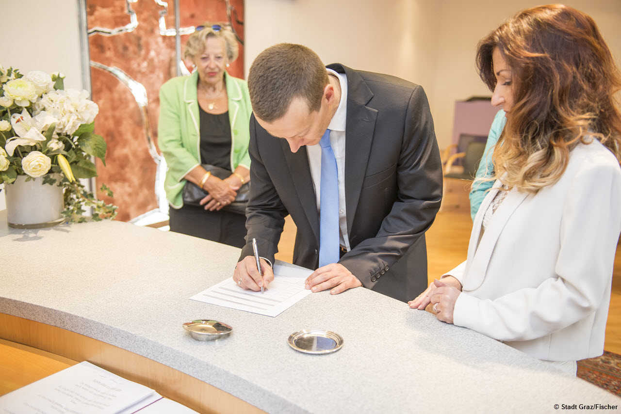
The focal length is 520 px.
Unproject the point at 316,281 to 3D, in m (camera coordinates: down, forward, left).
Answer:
(0.22, 1.55, -0.02)

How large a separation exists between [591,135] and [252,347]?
36.2 inches

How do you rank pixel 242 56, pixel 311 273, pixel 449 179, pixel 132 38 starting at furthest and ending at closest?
pixel 449 179 > pixel 242 56 > pixel 132 38 > pixel 311 273

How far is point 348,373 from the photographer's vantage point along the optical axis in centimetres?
108

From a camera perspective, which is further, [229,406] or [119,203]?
[119,203]

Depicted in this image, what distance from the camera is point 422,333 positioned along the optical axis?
1267 millimetres

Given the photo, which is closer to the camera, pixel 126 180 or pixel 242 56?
pixel 126 180

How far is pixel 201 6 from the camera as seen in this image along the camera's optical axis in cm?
505

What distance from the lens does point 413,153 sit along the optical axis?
1.90 meters

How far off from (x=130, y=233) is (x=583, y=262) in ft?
5.43

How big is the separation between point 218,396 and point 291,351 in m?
0.18

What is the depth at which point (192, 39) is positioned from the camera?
3207 millimetres

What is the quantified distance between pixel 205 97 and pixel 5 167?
59.7 inches

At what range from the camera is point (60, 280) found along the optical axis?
1594 millimetres

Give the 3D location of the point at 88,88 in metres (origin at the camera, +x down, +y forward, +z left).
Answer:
(-0.95, 4.20, 1.80)

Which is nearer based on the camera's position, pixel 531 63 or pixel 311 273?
pixel 531 63

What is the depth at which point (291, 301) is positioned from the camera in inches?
57.2

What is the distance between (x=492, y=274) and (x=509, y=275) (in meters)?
0.04

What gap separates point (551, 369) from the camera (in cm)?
112

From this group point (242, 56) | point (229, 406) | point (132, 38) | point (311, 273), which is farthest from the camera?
point (242, 56)

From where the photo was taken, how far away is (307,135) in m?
1.66

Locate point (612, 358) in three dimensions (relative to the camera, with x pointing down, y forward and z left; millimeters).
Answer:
(939, 3230, -1873)

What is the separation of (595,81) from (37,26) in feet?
12.3
